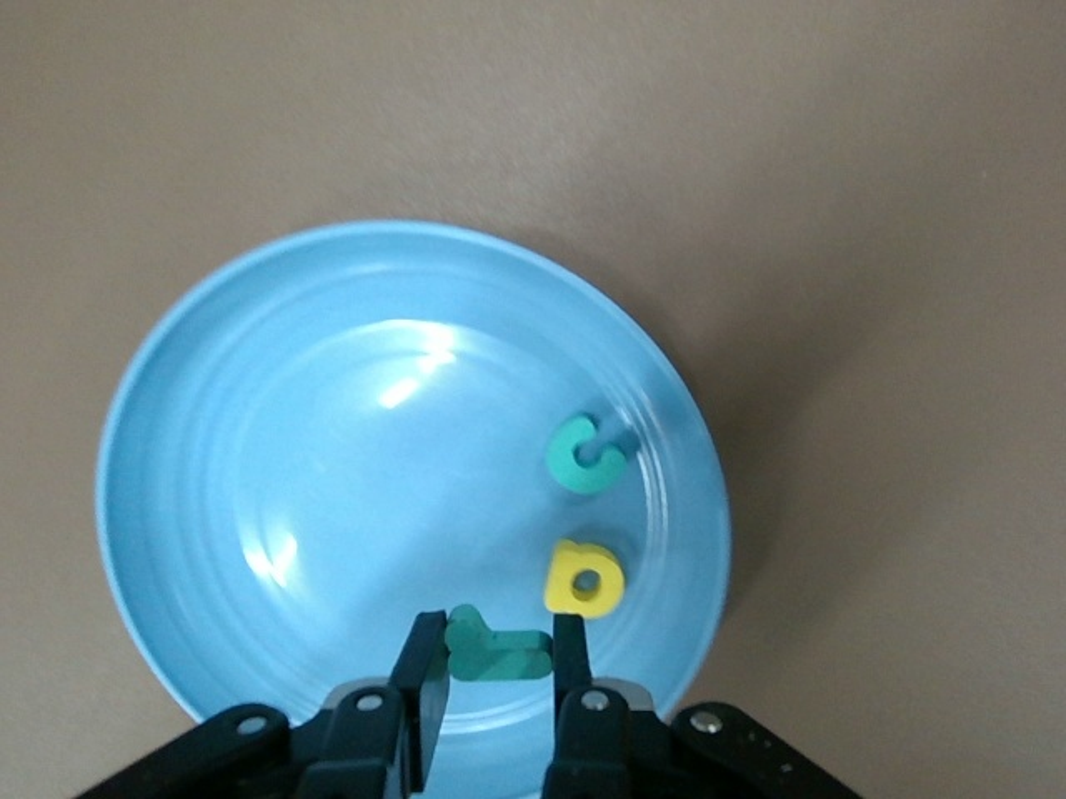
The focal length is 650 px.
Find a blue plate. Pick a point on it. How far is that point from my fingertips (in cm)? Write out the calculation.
Where the fingertips would meet: pixel (497, 650), depth ≈ 16.4 cm
Blue plate: pixel (335, 420), depth ≈ 21.3 cm
Ahead = object depth - fingertip depth = 21.3 - 16.4 = 4.9 cm
Right of the fingertips ≈ -5.7 cm
Down from the fingertips ≈ -5.8 cm
Straight-line distance = sqrt(ahead^2 + right^2 + down^2) = sqrt(4.9^2 + (-5.7)^2 + (-5.8)^2) = 9.5 cm
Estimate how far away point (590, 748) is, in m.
0.10
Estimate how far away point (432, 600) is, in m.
0.22
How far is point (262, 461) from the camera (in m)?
0.22
